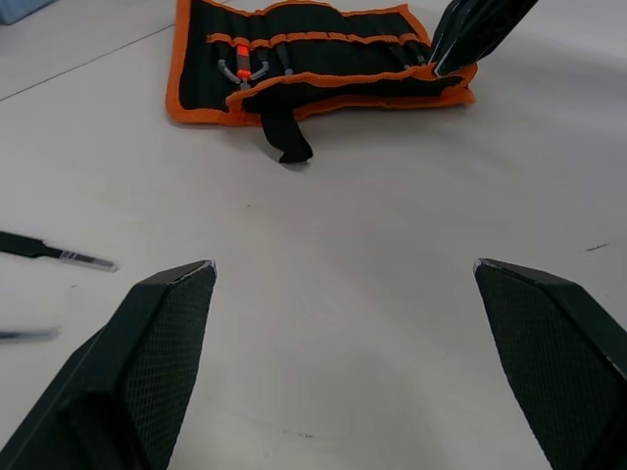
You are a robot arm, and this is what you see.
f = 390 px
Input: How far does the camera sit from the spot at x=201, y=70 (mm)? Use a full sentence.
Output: In camera coordinates, the spot at x=201, y=70 has a depth of 274 mm.
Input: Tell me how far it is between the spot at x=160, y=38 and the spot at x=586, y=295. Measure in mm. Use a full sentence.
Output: The spot at x=160, y=38 and the spot at x=586, y=295 sit about 373 mm from each other.
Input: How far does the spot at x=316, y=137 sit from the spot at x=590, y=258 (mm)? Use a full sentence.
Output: Measured in 3D, the distance from the spot at x=590, y=258 to the spot at x=316, y=137 is 165 mm.
